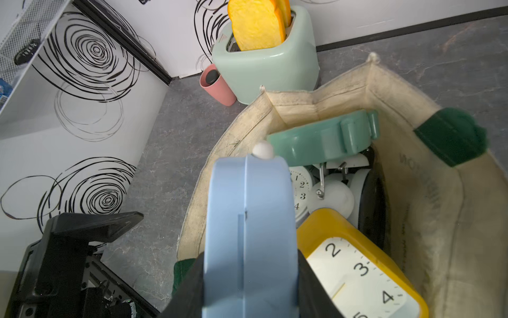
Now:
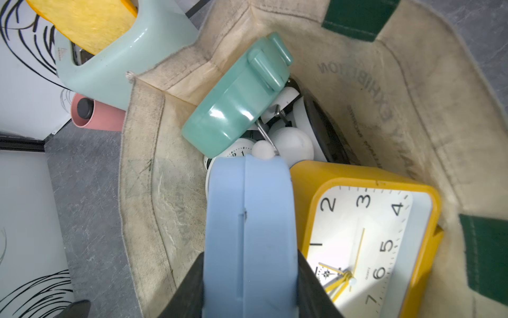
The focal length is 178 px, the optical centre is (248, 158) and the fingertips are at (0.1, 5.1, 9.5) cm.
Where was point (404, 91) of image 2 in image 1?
[454, 220]
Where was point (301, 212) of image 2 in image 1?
[308, 236]
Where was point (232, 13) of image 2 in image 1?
[348, 85]
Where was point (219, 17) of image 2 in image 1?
[338, 84]
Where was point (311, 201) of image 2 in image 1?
[320, 235]
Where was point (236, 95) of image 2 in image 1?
[318, 139]
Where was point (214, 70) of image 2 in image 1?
[313, 110]
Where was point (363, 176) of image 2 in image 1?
[373, 252]
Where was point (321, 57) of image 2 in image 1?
[405, 149]
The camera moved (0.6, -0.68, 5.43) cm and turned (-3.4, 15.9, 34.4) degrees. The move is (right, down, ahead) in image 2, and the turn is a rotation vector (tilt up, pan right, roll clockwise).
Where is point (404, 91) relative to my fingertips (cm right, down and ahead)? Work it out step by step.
Match in image 1: (454, 220)
Lens distortion: small
Without the rotation = (454, 220) rotated by (3.4, -15.9, -34.4) degrees = (363, 111)
Shift in x = 363 - 404 = -41 px
Pixels from centre = 363 - 248 = 115 px
Depth = (focal length * move right - pixels from centre * move ahead) / shift = (178 * 0.6 - 115 * 5.43) / (-41) = (106.8 - 624.45) / (-41) = -517.65 / (-41) = 12.6 cm
Right of the camera ~ 11.1 cm
Down from the camera ~ -4.4 cm
Offset = (right, down, depth) - fingertips = (11.1, -4.4, 12.6) - (0.1, 5.1, 9.5) = (11.0, -9.5, 3.1) cm
Is that point where the fingertips would close? no
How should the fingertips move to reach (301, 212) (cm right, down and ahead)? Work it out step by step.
Match in image 1: (308, 236)
Lens distortion: small, but non-square pixels can throw off triangulation
Depth ~ 11.3 cm
Right of the camera ~ 3.4 cm
Down from the camera ~ 3.2 cm
Offset = (right, down, depth) - fingertips = (3.4, 3.2, 11.3) - (0.1, 5.1, 9.5) = (3.3, -1.9, 1.8) cm
Is that point where the fingertips would close? no
